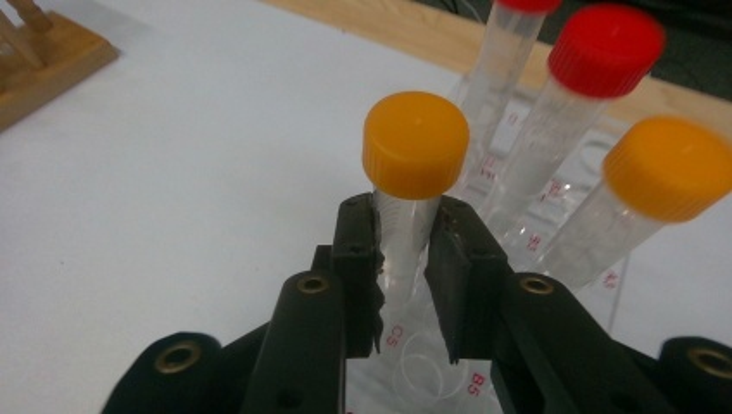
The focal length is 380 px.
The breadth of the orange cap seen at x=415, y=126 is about 0.6in.
